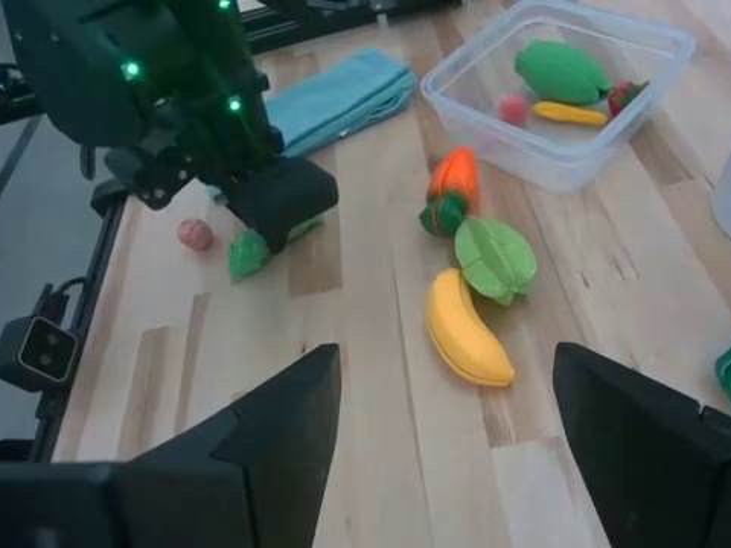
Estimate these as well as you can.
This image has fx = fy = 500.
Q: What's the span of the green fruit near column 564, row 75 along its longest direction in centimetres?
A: 8.6
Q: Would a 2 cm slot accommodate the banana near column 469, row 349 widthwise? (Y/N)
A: N
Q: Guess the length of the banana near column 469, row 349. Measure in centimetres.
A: 8.1
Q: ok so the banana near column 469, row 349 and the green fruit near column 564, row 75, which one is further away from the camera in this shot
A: green fruit
